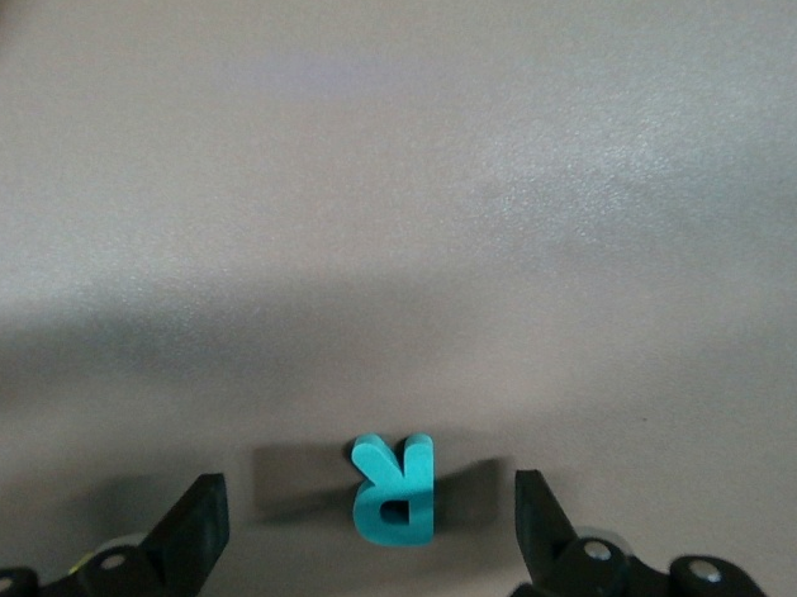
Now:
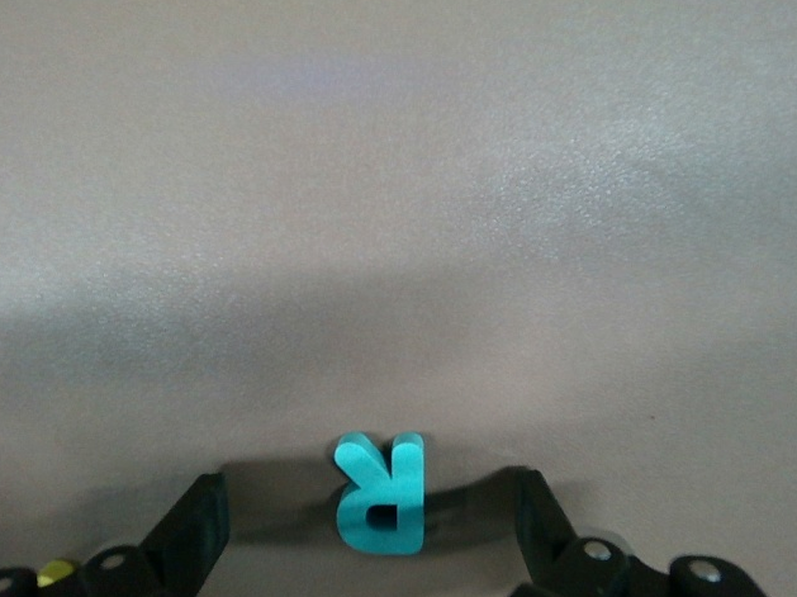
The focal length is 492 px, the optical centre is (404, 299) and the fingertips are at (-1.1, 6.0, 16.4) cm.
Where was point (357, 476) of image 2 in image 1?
[372, 474]
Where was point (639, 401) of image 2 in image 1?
[632, 404]
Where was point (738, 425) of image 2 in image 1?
[723, 426]
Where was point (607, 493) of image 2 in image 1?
[602, 490]
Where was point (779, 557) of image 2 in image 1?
[761, 548]
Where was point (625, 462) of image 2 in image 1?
[619, 460]
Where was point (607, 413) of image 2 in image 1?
[602, 416]
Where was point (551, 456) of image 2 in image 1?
[551, 456]
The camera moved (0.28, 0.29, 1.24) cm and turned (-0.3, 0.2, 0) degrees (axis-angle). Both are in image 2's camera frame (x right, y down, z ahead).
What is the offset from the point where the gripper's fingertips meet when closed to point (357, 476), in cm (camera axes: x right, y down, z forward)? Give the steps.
Same point in image 1: (372, 474)
Lens distortion: small
With the camera's turn undone = (372, 474) rotated by (0.3, -0.2, 0) degrees = (370, 471)
Parallax in x = 370 - 357 = 13 px
Pixels from centre = 370 - 404 = -34 px
Depth = (focal length * move right - pixels from centre * move ahead) / parallax = (492 * 0.28 - (-34) * 1.24) / 13 = (137.76 - (-42.16)) / 13 = 179.92 / 13 = 13.8 cm
Right of the camera = (x - centre x) * depth / focal length = (357 - 404) * 13.8 / 492 = -1.3 cm
Down from the camera = (y - centre y) * depth / focal length = (476 - 299) * 13.8 / 492 = 5.0 cm
From the fingertips = (right, down, depth) - fingertips = (-1.3, 5.0, 13.8) - (-1.1, 6.0, 16.4) = (-0.2, -1.0, -2.6) cm
Between the fingers? maybe
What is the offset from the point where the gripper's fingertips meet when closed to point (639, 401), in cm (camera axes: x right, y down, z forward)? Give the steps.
Same point in image 1: (632, 404)
Lens distortion: small
With the camera's turn undone = (632, 404) rotated by (0.3, -0.2, 0) degrees = (630, 401)
Parallax in x = 630 - 639 = -9 px, too small to triangulate
Depth ~ 14.4 cm
Right of the camera = (x - centre x) * depth / focal length = (639 - 404) * 14.4 / 492 = 6.9 cm
Down from the camera = (y - centre y) * depth / focal length = (401 - 299) * 14.4 / 492 = 3.0 cm
From the fingertips = (right, down, depth) - fingertips = (6.9, 3.0, 14.4) - (-1.1, 6.0, 16.4) = (8.0, -3.0, -2.0) cm
Between the fingers? no
